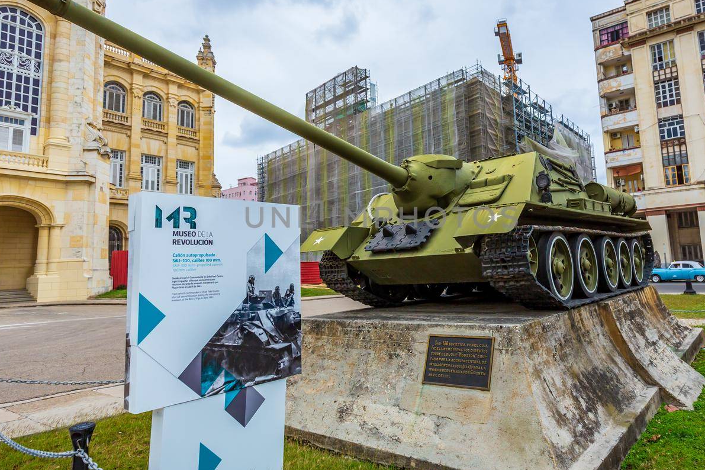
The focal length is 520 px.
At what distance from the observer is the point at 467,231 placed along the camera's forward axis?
18.5ft

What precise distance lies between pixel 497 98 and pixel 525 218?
22100mm

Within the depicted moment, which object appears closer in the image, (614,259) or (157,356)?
(157,356)

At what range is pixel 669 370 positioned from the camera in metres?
5.96

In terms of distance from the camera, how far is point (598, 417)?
4250 millimetres

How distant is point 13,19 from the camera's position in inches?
838

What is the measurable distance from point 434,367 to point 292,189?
32198mm

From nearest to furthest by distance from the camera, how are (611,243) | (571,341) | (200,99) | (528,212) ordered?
(571,341)
(528,212)
(611,243)
(200,99)

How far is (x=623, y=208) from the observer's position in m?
9.62

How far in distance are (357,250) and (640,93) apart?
31.8 m

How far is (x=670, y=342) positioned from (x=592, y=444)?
14.3 feet

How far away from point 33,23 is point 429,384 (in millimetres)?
24407

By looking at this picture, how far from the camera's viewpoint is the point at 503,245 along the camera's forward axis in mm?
5412

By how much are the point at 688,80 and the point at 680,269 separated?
12370 mm

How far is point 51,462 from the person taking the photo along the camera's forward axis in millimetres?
4284

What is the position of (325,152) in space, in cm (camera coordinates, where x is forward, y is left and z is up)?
(3239, 166, 519)

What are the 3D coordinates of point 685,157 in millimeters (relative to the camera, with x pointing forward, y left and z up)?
(29882, -19920, 4661)

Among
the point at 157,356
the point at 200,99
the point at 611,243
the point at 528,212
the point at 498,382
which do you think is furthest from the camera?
the point at 200,99

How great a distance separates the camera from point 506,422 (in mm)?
3740

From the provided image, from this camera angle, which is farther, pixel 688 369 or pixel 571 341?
pixel 688 369

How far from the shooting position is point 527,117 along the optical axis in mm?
28583

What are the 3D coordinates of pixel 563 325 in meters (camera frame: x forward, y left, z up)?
(4.97, -2.05, -0.88)

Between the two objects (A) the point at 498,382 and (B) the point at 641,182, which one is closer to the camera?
(A) the point at 498,382
